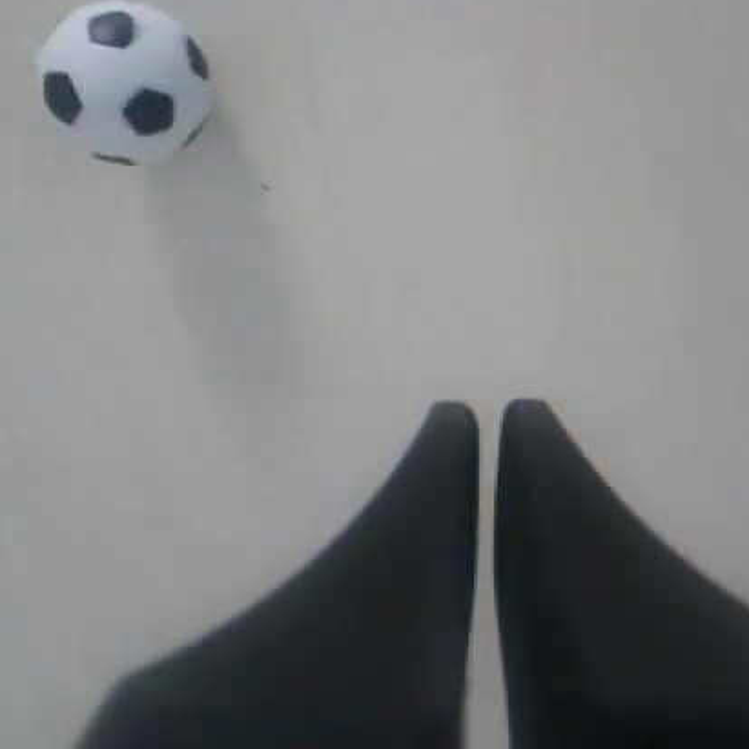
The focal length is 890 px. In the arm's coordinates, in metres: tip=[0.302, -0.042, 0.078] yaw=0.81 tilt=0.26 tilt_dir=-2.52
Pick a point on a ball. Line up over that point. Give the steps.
Ball: pixel (126, 79)
Spot straight below the gripper: (598, 291)
Offset right in the picture ≈ -0.092 m
Offset up in the picture ≈ 0.048 m
Picture right, in the arm's axes = (cos(yaw), sin(yaw)) = (cos(0.81), sin(0.81)) = (0.689, 0.724)
Picture up, in the arm's axes = (-sin(yaw), cos(yaw)) = (-0.724, 0.689)
Move = offset right · picture right + offset up · picture up = -0.092 · (0.689, 0.724) + 0.048 · (-0.724, 0.689) = (-0.098, -0.034) m
New position = tip + move = (0.302, -0.042) + (-0.098, -0.034) = (0.204, -0.076) m
Distance to move = √((-0.098)² + (-0.034)²) = 0.104 m
Lined up before moving (within 0.02 m)? 0.104 ≥ 0.02, so no
